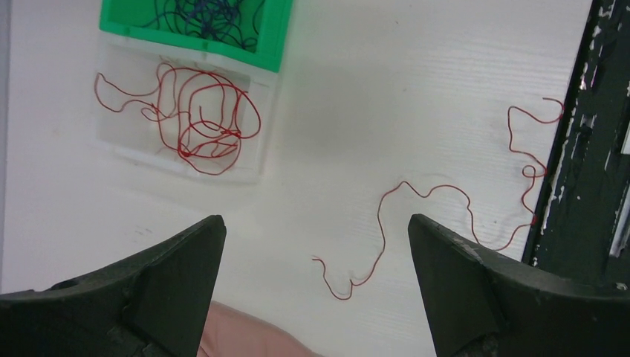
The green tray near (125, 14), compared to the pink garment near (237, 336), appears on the left side in the image.
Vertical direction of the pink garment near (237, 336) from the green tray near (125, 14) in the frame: down
